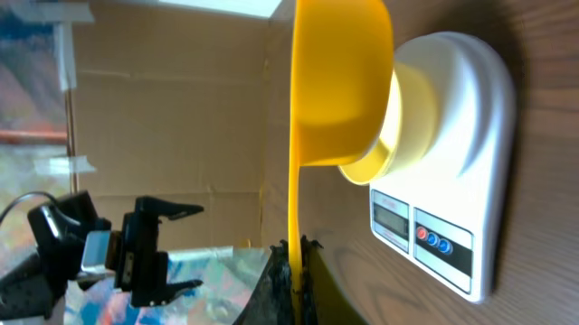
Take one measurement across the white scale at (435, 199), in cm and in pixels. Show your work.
Physical span ≈ 21.3 cm
Opposite edges: (425, 271), (459, 33)
Span in the image = √((459 − 425)² + (271 − 33)²) = 240 px
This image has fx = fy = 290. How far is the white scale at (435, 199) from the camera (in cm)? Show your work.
Depth = focal length × physical span ÷ span in the image = 290 × 21.3 ÷ 240 = 25.7 cm
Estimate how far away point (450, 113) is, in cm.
22.5
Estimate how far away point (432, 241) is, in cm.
26.8
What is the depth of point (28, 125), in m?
0.834
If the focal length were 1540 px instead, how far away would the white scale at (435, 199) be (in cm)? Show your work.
Depth = focal length × physical span ÷ span in the image = 1540 × 21.3 ÷ 240 = 136.7 cm
